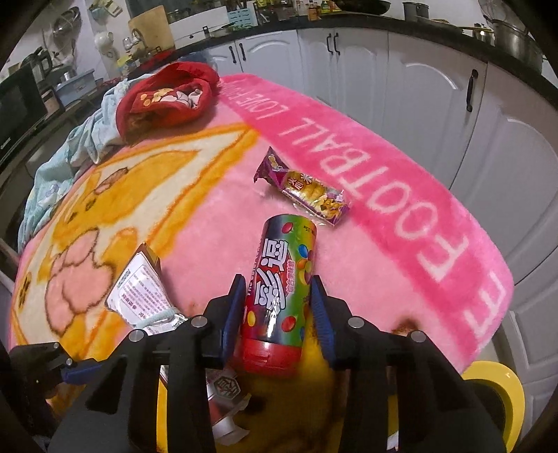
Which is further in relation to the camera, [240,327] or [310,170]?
[310,170]

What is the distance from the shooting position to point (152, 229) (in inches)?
7.05

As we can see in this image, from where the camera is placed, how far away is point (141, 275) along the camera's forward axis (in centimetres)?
11.3

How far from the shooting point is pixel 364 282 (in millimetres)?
120

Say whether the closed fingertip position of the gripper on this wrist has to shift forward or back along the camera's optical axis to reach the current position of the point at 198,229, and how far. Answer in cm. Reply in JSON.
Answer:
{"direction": "forward", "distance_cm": 3.9}

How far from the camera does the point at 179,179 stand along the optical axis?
0.22 metres

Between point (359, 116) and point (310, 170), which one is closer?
point (310, 170)

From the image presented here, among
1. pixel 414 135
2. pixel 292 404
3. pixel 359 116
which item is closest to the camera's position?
pixel 292 404

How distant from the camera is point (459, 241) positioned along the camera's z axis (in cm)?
11.9

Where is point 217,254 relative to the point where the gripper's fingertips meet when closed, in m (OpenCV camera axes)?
(-0.045, -0.017, 0.021)

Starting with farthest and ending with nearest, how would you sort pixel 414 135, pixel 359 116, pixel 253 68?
pixel 253 68 → pixel 359 116 → pixel 414 135

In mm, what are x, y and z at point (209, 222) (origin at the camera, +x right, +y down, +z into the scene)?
(-56, -5, 171)

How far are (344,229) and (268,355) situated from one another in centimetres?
9.7

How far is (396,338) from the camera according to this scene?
0.07 m

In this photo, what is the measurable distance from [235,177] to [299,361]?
167 millimetres

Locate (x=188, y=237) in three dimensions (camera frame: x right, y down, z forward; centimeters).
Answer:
(-7.3, 0.7, 16.5)

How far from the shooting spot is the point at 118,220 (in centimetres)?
20.1

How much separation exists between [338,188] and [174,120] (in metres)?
0.30

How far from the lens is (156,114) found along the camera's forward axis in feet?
1.07

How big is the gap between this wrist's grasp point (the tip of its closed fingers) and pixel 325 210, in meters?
0.06

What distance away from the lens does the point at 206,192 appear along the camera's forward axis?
195mm

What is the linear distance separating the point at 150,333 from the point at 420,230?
0.19 m

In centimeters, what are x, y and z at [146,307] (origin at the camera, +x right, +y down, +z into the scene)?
(-7.8, 4.8, 10.5)

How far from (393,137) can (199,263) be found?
88.8 centimetres

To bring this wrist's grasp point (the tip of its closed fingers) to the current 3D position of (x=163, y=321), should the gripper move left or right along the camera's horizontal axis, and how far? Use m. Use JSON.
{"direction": "left", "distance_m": 0.066}

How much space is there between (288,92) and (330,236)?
32.0cm

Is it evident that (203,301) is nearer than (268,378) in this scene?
No
